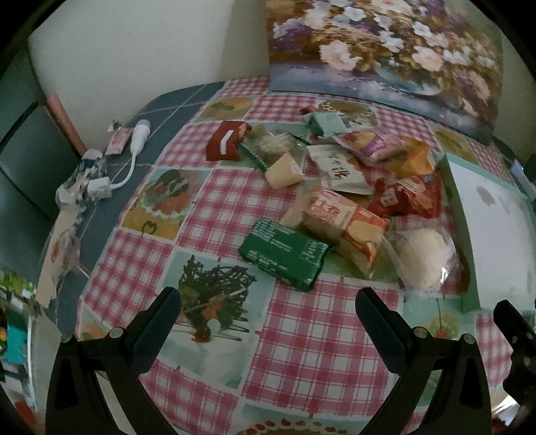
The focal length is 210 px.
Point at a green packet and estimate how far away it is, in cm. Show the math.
Position in the image: (289, 256)
Opposite edges: (246, 237), (320, 270)
Span in pixels = √((320 − 246)² + (270 − 237)²) = 81 px
Physical span ≈ 7.1 cm
Distance = focal length × physical span ÷ span in pixels = 210 × 7.1 ÷ 81 = 18.4 cm
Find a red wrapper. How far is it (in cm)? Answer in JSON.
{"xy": [414, 195], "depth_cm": 15.5}
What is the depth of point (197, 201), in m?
0.250
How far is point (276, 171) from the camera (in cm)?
22.1
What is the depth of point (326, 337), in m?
0.155
